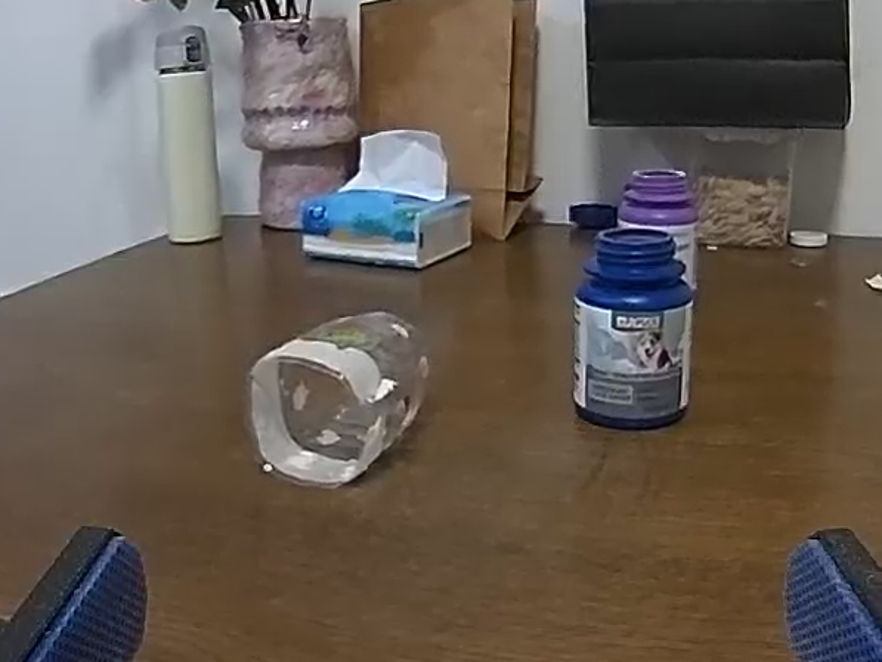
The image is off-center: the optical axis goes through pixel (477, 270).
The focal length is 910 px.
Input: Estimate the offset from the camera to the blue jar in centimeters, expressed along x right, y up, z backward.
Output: 8.4, -1.8, -45.3
